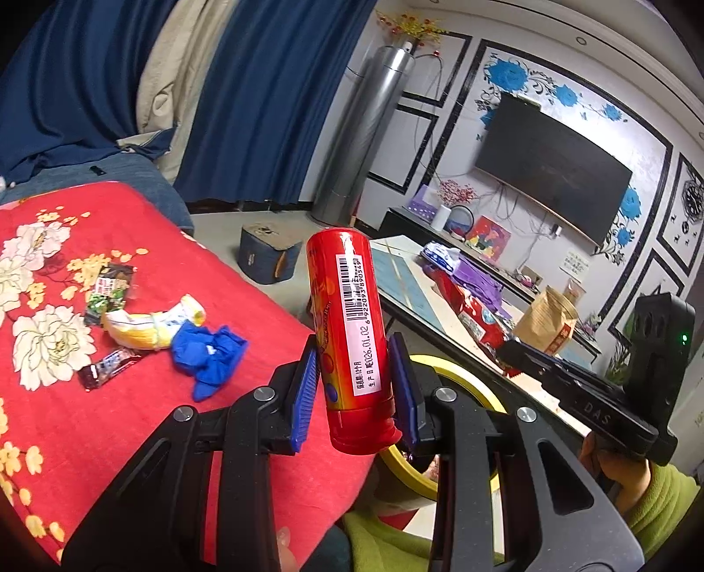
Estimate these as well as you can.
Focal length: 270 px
- Locate the crumpled blue glove and estimate the distance from the camera (cm).
- (207,352), 20.3 cm
- Point to the yellow-white wrapper, then give the depth in cm.
- (154,326), 18.8 cm
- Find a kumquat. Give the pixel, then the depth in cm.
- I don't see a kumquat.
